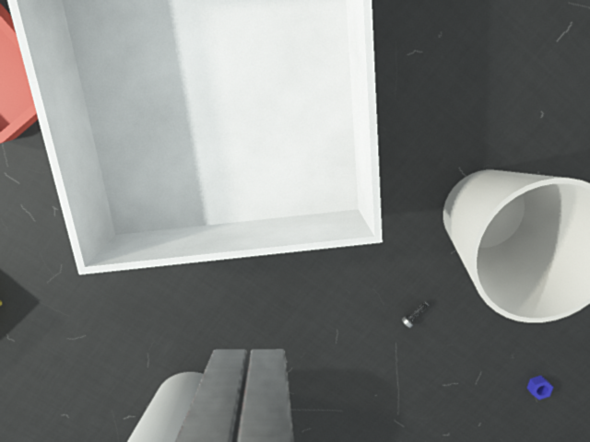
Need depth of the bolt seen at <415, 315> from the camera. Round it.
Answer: 0.38 m
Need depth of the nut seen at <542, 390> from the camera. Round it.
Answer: 0.41 m
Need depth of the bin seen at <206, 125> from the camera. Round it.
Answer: 0.33 m
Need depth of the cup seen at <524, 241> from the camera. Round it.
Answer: 0.35 m
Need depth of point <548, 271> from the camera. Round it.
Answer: 0.32 m
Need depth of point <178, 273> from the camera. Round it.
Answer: 0.37 m
